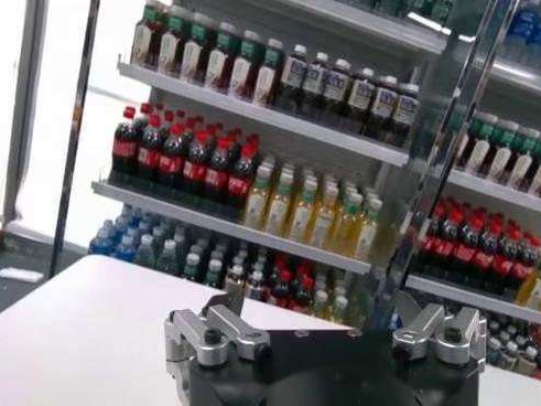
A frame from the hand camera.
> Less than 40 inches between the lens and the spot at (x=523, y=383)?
yes
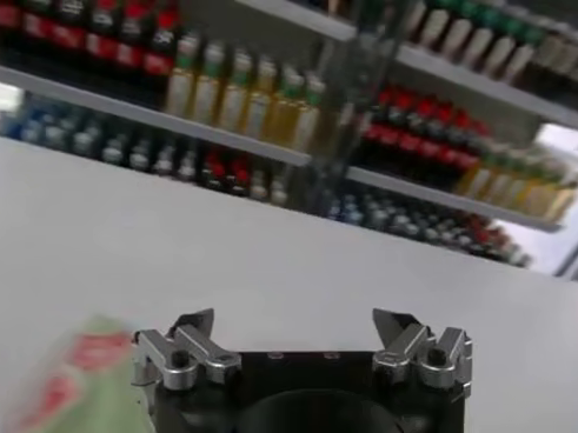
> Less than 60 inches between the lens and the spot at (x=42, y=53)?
yes
